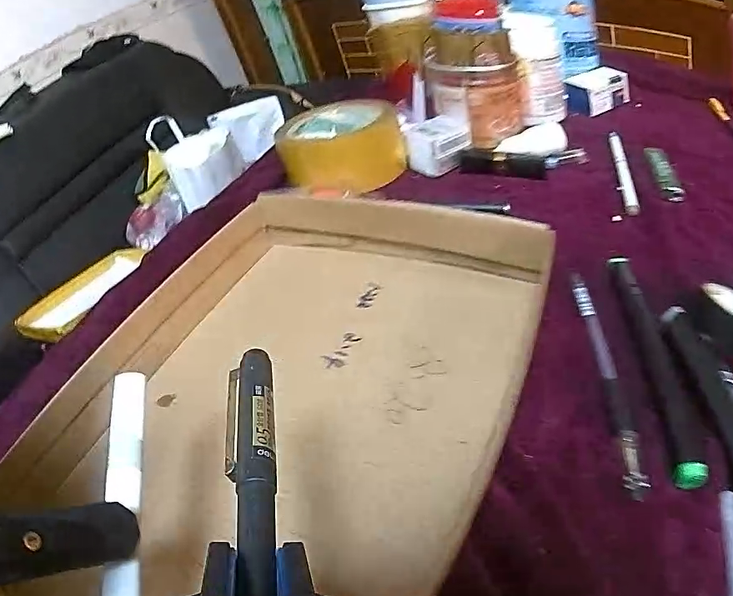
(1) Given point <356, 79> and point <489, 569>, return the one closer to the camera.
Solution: Of point <356, 79> and point <489, 569>, the shallower in depth is point <489, 569>.
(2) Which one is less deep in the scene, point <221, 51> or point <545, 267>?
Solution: The nearer to the camera, of point <221, 51> and point <545, 267>, is point <545, 267>.
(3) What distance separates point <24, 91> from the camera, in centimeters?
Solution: Point <24, 91> sits 106.8 centimetres from the camera.
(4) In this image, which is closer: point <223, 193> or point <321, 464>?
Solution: Between point <321, 464> and point <223, 193>, the nearer to the camera turns out to be point <321, 464>.
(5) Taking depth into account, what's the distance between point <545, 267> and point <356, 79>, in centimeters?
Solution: Point <545, 267> and point <356, 79> sit about 137.0 centimetres from each other.
